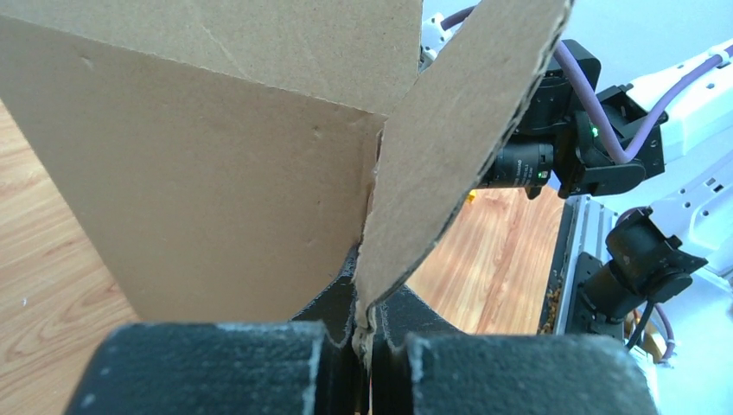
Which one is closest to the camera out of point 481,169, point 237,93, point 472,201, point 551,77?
point 481,169

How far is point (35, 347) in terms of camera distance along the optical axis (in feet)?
0.920

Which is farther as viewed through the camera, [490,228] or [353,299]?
[490,228]

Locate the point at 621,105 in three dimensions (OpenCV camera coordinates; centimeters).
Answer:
(20.8, -8.8, 31.0)

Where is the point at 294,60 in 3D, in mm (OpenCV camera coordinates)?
(-24, -45, 112)

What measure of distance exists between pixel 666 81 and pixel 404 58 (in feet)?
0.991

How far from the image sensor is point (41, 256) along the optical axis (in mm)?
330

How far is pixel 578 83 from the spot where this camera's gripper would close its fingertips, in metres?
0.208

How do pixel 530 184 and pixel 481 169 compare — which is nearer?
pixel 481 169

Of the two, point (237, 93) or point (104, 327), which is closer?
point (237, 93)

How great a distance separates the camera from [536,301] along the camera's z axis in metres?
0.490

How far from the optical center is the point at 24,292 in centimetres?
30.5

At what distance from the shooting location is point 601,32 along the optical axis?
0.620 metres

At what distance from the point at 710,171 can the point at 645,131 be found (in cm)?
17.4

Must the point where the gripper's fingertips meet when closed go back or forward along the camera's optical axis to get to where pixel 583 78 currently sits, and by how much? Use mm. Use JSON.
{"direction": "forward", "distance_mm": 106}

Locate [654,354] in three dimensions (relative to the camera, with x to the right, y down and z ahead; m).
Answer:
(0.372, 0.191, 0.487)

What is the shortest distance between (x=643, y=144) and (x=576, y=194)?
0.199ft

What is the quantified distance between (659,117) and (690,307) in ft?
1.540

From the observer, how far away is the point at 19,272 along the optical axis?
31.5 cm

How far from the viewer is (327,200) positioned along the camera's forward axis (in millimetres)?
130

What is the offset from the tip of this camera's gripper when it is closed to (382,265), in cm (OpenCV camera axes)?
(0.4, -0.4, -5.9)

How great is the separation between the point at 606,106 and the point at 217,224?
32.1cm

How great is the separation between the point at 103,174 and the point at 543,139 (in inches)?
11.73

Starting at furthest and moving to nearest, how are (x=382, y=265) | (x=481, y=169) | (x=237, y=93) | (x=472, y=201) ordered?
(x=472, y=201)
(x=237, y=93)
(x=382, y=265)
(x=481, y=169)

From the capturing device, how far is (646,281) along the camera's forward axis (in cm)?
43.2

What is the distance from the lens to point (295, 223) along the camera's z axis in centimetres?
14.2

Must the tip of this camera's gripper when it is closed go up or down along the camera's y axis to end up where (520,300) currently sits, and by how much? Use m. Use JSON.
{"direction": "down", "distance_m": 0.099}
